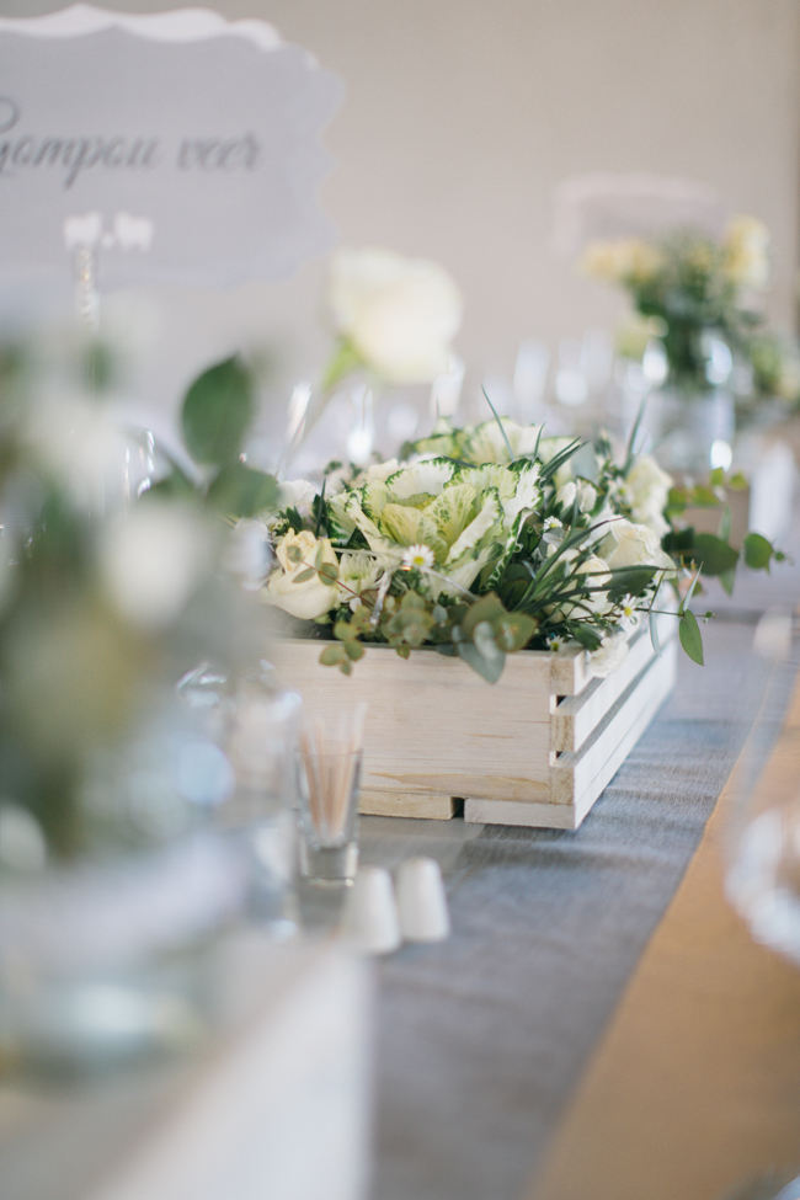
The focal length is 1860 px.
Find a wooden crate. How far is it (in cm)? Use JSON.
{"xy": [488, 726], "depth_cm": 100.9}
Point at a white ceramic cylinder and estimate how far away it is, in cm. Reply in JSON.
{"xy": [372, 912], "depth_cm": 82.6}
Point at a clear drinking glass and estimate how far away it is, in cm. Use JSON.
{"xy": [330, 796], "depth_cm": 87.8}
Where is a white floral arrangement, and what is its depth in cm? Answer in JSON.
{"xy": [494, 550], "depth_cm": 102.4}
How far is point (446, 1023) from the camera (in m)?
0.765
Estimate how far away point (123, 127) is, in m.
1.250
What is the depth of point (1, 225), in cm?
126.4
